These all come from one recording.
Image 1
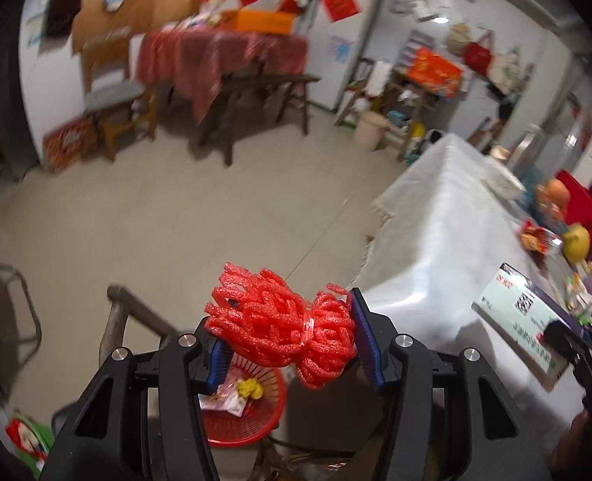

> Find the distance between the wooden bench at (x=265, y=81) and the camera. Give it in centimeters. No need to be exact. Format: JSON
{"value_cm": 115}
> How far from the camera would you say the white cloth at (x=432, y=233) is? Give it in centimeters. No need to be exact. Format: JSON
{"value_cm": 23}
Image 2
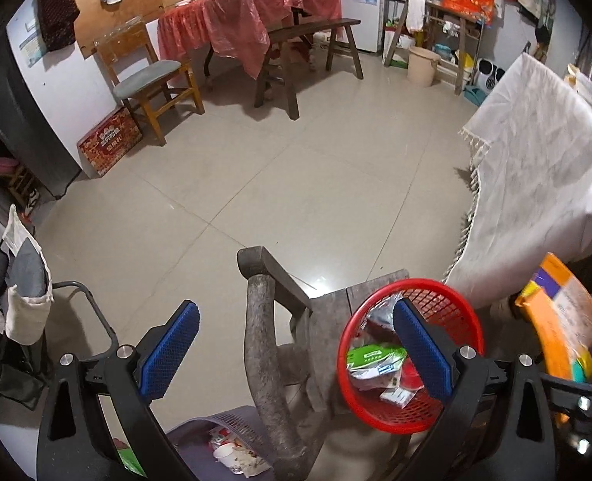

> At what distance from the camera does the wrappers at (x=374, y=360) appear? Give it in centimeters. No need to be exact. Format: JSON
{"value_cm": 24}
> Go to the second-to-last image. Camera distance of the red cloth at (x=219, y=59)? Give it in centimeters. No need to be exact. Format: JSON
{"value_cm": 84}
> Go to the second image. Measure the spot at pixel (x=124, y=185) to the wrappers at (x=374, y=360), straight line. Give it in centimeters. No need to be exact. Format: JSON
{"value_cm": 133}
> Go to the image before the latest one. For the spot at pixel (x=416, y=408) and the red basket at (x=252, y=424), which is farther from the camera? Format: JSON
{"value": "red basket at (x=252, y=424)"}
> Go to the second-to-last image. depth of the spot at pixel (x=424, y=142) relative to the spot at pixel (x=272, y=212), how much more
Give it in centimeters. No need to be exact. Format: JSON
{"value_cm": 71}
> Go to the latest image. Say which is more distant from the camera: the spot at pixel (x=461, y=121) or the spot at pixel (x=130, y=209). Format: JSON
{"value": "spot at pixel (x=461, y=121)"}
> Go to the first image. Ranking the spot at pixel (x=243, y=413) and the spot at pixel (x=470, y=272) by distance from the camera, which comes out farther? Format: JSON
{"value": "spot at pixel (x=243, y=413)"}
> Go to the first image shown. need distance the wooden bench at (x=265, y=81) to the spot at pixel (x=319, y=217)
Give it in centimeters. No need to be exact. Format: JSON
{"value_cm": 86}
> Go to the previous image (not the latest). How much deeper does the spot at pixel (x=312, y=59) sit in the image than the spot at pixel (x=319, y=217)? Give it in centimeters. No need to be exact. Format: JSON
{"value_cm": 67}
